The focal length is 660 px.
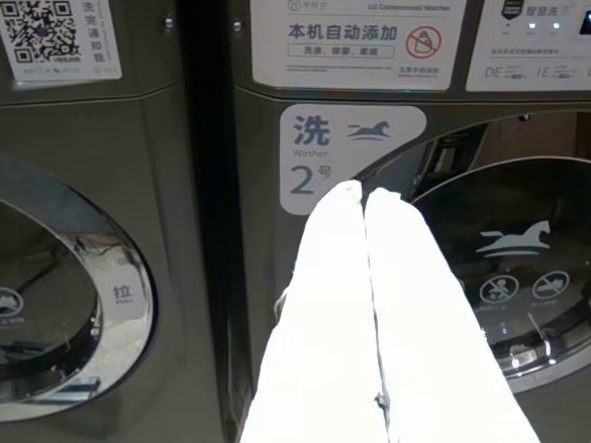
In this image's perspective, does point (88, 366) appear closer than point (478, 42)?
No

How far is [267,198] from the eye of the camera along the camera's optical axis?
75.8 cm

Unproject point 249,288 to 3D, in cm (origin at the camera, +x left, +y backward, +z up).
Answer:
(6.2, -87.9, -8.8)

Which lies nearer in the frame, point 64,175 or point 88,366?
point 64,175

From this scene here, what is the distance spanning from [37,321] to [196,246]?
0.815 ft

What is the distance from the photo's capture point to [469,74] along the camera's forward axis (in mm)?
642

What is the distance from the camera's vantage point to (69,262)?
2.669ft

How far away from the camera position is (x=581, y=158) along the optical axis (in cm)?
73.9

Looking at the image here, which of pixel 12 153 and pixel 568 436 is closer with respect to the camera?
pixel 12 153

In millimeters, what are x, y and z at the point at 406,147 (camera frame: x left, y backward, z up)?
(-117, -705, 78)

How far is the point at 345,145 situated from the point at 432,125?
9.2 cm

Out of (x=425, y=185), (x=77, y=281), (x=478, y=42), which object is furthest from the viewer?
(x=77, y=281)

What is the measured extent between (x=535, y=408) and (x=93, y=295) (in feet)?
2.434

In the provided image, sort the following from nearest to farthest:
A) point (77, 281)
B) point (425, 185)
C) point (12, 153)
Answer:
1. point (12, 153)
2. point (425, 185)
3. point (77, 281)

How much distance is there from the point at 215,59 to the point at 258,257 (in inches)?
10.18

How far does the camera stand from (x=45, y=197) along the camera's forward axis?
73.5 centimetres

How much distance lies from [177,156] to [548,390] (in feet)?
2.367

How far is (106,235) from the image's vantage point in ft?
2.573

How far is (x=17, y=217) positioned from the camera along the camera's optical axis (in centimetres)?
75.6

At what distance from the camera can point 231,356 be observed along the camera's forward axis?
1.065 m

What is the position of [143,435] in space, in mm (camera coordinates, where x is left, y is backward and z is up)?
(256, -1102, -360)

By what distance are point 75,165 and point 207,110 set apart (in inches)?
6.11

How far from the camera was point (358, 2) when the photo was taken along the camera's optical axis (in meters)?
0.591
